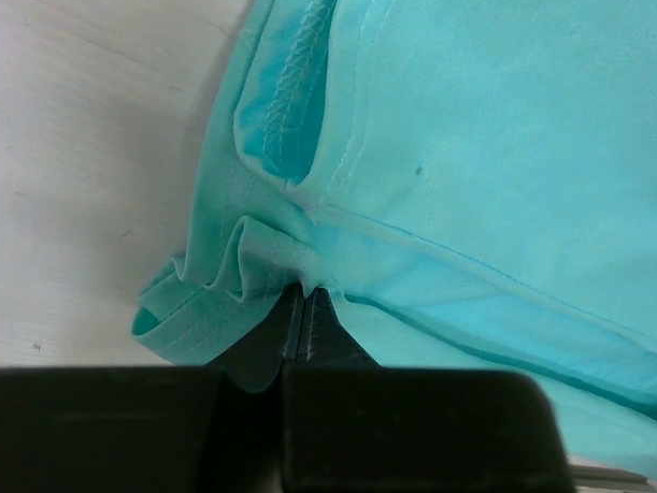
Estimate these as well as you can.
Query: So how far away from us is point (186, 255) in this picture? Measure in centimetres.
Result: 15.0 centimetres
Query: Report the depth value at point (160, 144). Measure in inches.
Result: 5.0 inches
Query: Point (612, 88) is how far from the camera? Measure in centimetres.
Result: 14.4 centimetres
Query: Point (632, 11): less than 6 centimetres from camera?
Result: nope
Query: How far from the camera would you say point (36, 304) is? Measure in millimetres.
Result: 158 millimetres
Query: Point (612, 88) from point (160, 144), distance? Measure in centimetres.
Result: 15.0 centimetres
